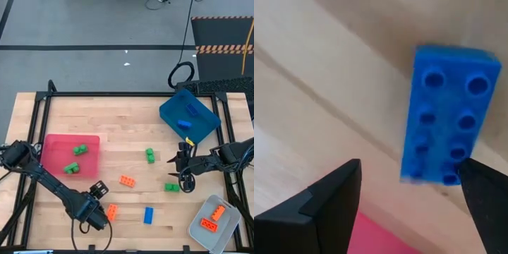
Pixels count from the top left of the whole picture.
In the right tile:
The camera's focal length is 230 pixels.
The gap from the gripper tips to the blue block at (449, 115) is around 3 centimeters.
